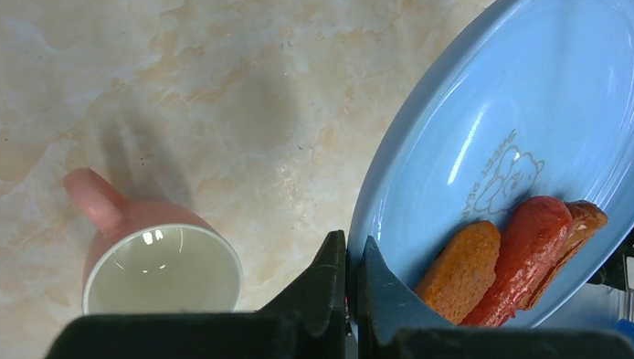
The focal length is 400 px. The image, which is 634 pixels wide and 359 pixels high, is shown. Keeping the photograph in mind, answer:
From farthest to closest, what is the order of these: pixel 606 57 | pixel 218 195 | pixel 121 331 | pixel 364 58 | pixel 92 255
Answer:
pixel 364 58 → pixel 218 195 → pixel 92 255 → pixel 606 57 → pixel 121 331

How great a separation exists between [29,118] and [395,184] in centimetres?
24.9

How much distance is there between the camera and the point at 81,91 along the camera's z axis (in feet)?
0.904

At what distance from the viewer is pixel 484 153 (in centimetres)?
15.6

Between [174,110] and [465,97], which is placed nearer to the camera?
[465,97]

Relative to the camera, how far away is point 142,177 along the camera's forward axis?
0.302 metres

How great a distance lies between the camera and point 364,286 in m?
0.095

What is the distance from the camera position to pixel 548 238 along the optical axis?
6.78 inches

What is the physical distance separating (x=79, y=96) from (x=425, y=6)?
0.319m

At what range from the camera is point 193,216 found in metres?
0.252

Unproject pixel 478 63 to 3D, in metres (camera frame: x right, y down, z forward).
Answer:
(0.053, -0.038, 0.126)

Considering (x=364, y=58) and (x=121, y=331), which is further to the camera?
(x=364, y=58)

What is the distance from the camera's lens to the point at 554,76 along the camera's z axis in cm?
14.9

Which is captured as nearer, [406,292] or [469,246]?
[406,292]

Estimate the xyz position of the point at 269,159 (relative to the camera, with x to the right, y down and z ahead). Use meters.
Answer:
(-0.041, -0.017, 0.349)

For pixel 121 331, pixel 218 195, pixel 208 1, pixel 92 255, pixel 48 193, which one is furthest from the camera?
pixel 218 195

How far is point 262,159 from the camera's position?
34.5 cm

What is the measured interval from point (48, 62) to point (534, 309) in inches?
13.11

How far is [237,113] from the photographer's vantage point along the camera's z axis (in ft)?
1.075

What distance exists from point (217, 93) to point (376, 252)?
23.8 centimetres

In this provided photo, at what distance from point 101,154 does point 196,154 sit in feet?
0.210

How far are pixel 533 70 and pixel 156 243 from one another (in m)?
0.282

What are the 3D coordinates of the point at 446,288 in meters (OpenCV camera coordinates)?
(0.056, 0.047, 0.165)
